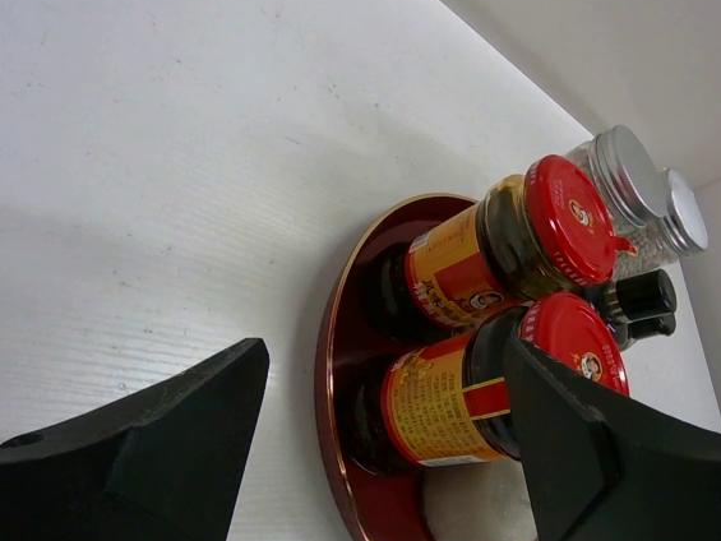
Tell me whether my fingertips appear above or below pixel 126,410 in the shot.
The fingertips appear above pixel 126,410 in the shot.
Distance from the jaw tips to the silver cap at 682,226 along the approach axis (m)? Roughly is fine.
Ignoring sideways offset, the silver cap at 682,226 is ahead of the fingertips along the gripper's pointing direction by 0.14 m.
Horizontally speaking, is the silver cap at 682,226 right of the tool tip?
Yes
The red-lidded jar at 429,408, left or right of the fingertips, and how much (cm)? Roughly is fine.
The lateral shift required before the jaws line up with the red-lidded jar at 429,408 is 2 cm to the right.
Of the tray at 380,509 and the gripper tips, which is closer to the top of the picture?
The gripper tips are nearer the top of the picture than the tray at 380,509.
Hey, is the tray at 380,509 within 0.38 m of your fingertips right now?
Yes
